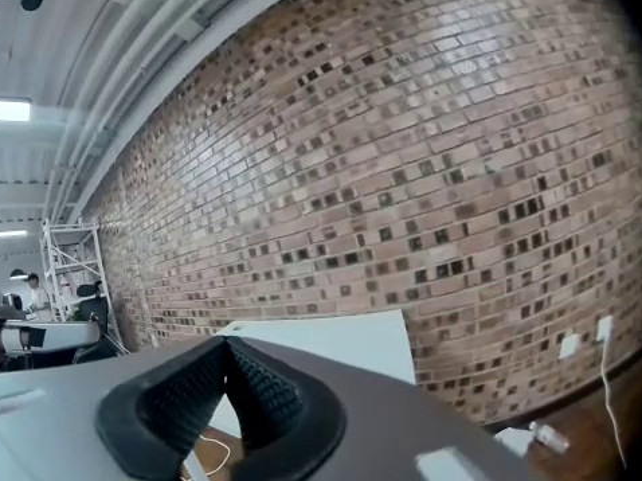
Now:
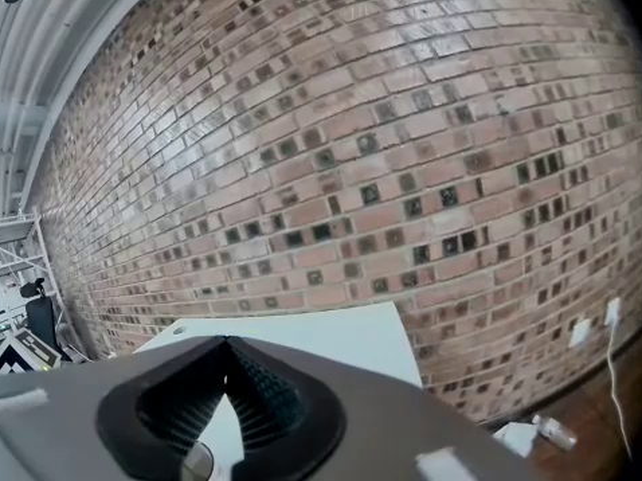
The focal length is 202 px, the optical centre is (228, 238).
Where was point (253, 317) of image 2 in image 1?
[297, 320]
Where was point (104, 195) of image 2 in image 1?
[175, 217]
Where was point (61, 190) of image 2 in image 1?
[127, 207]
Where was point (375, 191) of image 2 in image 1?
[389, 232]
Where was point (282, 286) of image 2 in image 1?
[321, 296]
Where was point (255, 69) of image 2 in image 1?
[310, 138]
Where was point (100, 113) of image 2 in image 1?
[174, 150]
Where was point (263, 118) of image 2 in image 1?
[314, 177]
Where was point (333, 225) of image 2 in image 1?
[360, 253]
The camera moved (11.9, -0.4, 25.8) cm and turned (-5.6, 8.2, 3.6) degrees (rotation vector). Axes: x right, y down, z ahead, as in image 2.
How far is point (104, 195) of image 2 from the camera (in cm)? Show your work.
In image 1: (175, 217)
Lens distortion: too large to triangulate
Estimated depth ≈ 97.1 cm
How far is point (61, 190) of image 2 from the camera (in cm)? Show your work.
In image 1: (127, 207)
Lens distortion: too large to triangulate
Estimated depth ≈ 129.7 cm
